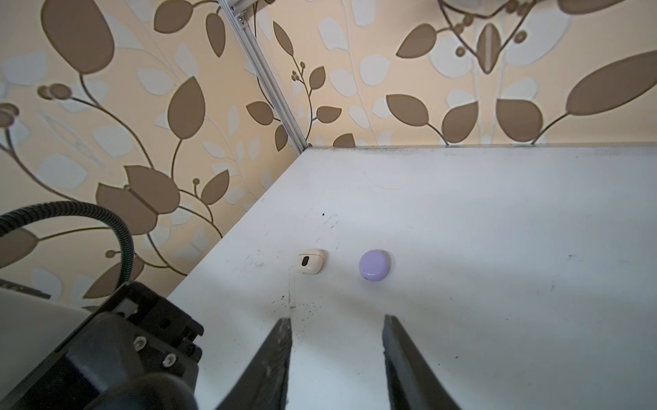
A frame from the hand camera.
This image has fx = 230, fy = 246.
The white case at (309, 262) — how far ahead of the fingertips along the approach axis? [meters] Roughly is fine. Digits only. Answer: 0.27
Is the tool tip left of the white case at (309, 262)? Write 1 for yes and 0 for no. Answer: 0
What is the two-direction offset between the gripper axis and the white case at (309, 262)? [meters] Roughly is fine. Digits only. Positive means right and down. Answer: [-0.05, 0.20]
